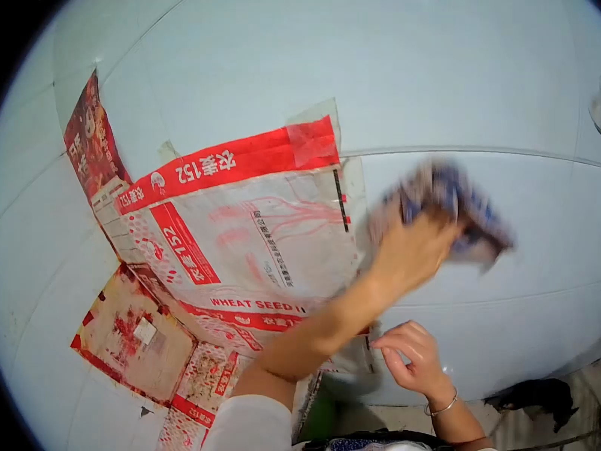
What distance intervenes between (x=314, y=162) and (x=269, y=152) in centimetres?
5.8

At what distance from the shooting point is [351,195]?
0.953ft

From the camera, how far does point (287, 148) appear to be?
0.268 m

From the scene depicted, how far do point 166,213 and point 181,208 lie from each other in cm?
5.8

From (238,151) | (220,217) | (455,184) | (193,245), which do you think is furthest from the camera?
(193,245)

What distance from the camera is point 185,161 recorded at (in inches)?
13.00

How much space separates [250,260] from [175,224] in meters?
0.182

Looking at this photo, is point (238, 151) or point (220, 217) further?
point (220, 217)

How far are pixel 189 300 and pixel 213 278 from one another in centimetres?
19.2

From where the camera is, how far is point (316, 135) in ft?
0.836

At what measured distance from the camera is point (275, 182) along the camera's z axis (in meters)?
0.302

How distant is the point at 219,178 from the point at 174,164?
0.321ft

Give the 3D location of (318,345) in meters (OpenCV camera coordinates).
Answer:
(0.020, 0.153, 0.267)

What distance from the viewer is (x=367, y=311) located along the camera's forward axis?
27.1 centimetres

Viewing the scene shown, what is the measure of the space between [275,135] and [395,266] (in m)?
0.217

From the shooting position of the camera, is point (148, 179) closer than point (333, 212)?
No

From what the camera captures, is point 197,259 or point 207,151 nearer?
point 207,151

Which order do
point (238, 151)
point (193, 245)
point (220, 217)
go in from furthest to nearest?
point (193, 245) > point (220, 217) > point (238, 151)

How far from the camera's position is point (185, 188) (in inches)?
14.19

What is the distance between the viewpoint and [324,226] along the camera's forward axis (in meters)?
0.327

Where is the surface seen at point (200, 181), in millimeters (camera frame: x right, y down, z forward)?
(-159, -70, 339)

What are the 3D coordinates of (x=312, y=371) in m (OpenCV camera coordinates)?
(0.011, 0.198, 0.272)

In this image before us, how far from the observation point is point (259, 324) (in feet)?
1.897
